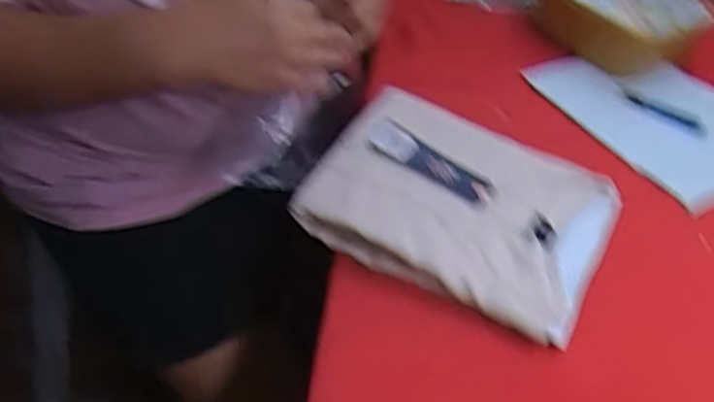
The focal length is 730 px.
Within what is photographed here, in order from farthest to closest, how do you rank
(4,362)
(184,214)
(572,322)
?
(4,362) → (184,214) → (572,322)

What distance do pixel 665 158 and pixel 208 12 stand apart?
55.6 cm

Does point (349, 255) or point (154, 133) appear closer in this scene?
point (349, 255)

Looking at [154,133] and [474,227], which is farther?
[154,133]

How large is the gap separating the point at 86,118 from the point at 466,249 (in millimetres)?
389

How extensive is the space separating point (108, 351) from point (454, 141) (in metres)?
0.62

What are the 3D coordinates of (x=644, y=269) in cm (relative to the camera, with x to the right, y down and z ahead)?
(25.1, 6.0, 63.5)

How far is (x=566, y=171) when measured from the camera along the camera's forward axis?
731mm

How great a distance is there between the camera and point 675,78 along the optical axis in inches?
34.15

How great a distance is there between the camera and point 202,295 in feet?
2.80

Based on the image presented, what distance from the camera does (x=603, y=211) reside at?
69.2cm

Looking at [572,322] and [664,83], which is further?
[664,83]

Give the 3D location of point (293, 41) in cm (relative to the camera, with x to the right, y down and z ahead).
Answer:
(-5.3, -13.2, 60.3)

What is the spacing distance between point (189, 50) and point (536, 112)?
1.510 feet

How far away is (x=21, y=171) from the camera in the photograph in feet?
2.54

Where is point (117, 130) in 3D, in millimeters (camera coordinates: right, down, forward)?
(-239, -70, 728)

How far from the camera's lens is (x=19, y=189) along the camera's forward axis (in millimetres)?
796

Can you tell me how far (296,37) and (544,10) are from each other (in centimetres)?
46.0

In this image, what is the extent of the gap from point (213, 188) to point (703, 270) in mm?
481

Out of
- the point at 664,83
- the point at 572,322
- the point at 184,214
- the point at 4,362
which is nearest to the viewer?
the point at 572,322

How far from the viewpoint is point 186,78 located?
23.83 inches

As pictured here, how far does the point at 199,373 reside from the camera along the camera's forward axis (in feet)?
2.66

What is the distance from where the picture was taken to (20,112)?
664mm
